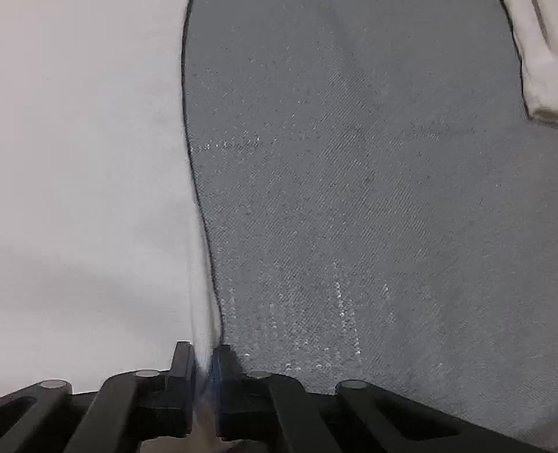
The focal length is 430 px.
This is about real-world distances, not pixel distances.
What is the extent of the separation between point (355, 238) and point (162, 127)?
10.8 cm

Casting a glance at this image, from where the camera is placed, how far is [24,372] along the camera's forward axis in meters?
0.138

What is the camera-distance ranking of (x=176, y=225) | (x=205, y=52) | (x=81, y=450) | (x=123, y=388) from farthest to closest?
(x=205, y=52), (x=176, y=225), (x=123, y=388), (x=81, y=450)

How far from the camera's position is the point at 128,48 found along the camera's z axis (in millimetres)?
229

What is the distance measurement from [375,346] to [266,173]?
94mm

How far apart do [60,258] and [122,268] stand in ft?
0.091

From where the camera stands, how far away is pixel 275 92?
226 millimetres

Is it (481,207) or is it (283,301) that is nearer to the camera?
(283,301)

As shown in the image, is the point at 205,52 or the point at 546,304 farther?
the point at 205,52

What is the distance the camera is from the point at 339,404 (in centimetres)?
8.5

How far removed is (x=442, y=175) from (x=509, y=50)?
0.454 ft

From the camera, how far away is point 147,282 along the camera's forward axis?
156 mm

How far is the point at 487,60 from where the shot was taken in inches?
9.98

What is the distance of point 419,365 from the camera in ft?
0.575

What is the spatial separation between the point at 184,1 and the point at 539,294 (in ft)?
0.876

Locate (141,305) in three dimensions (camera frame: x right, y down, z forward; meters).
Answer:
(-0.050, 0.029, 0.153)

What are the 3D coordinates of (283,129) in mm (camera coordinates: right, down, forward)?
(3, -49, 217)

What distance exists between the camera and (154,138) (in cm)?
20.3

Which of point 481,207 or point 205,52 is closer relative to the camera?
point 481,207

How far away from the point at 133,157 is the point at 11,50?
0.466 feet

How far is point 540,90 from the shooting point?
0.240m

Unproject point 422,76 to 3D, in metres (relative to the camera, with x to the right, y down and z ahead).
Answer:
(0.088, -0.090, 0.240)

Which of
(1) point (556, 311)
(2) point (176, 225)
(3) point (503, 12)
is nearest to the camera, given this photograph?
(2) point (176, 225)
